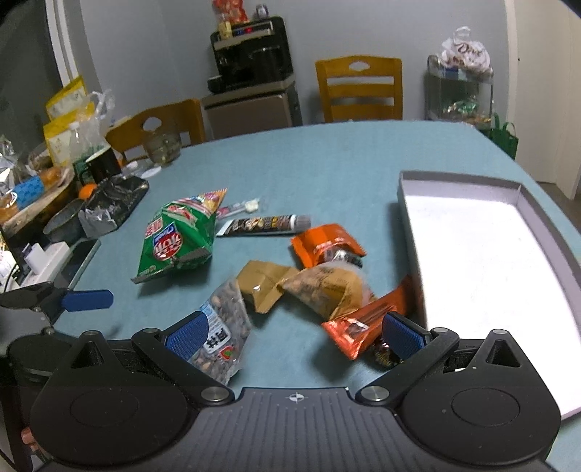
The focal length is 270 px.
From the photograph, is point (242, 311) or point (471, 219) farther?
point (471, 219)

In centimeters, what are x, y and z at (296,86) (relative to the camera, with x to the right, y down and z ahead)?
(-0.3, -91.8, 134.2)

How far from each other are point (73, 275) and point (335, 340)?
18.40 inches

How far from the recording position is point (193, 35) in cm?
115.5

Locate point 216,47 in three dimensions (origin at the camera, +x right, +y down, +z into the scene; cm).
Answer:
(-42.7, -105.3, 108.7)

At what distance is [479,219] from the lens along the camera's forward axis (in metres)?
0.303

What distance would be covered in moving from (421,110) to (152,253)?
1577mm

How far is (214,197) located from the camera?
0.345m

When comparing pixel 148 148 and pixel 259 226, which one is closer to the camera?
pixel 259 226

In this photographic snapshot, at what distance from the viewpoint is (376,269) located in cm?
28.9

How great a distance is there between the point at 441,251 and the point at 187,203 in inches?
12.41

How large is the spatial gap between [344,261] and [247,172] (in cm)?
33.2

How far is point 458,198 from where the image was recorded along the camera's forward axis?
0.331m

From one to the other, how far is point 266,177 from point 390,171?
219 mm

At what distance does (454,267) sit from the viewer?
0.260 meters

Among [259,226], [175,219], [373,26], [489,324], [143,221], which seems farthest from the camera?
[373,26]

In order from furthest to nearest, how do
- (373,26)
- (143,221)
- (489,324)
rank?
1. (373,26)
2. (143,221)
3. (489,324)

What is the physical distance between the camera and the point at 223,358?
215 mm

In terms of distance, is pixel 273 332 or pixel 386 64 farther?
pixel 386 64

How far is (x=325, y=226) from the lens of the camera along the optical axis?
1.060 ft

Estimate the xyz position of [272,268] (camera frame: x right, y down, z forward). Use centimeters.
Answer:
(-2.5, 2.1, 28.0)

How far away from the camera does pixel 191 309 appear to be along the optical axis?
291 mm

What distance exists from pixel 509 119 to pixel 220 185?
1780mm
